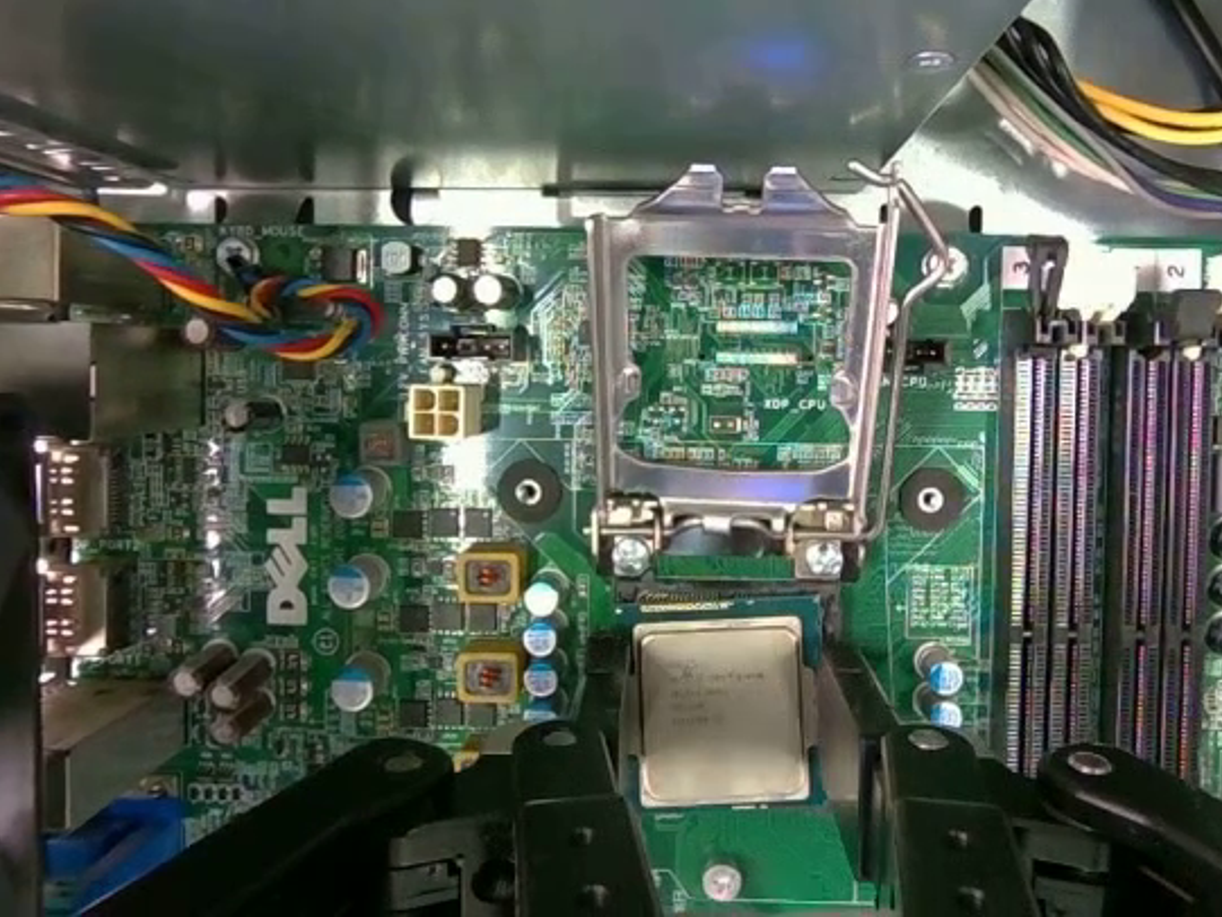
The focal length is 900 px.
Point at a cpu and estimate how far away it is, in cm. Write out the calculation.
Location: (721, 712)
Edge pixels: (720, 619), (720, 805)
Span in pixels = 805 - 619 = 186 px
Actual span ≈ 3.3 cm
Distance = focal length × actual span / span in pixels = 900 × 3.3 / 186 = 16.0 cm
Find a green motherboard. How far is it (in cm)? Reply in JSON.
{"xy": [310, 513], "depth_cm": 17.0}
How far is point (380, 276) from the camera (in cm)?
16.8
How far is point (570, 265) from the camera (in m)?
0.167
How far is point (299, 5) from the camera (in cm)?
8.6
